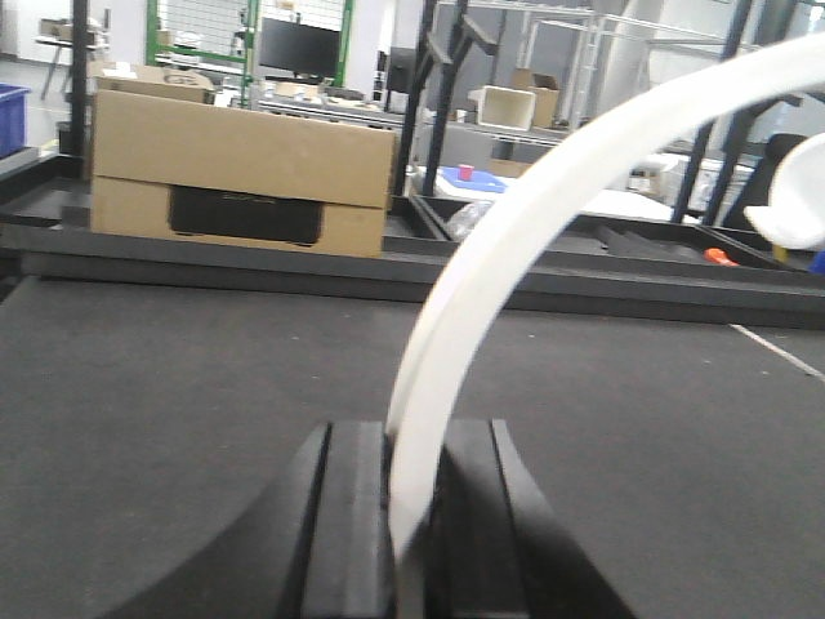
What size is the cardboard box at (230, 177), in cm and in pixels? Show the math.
True size ≈ 43.7 cm
Opposite edges: (95, 160), (388, 197)
Size in the image = √((388 − 95)² + (197 − 160)²) = 295 px
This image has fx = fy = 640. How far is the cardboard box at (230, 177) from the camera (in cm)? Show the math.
Depth = focal length × true size ÷ size in the image = 640 × 43.7 ÷ 295 = 94.8 cm
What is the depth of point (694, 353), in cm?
110.9
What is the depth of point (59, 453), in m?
0.62
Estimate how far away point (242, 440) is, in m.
0.69
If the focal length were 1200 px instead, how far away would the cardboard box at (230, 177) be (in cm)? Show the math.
Depth = focal length × true size ÷ size in the image = 1200 × 43.7 ÷ 295 = 177.8 cm
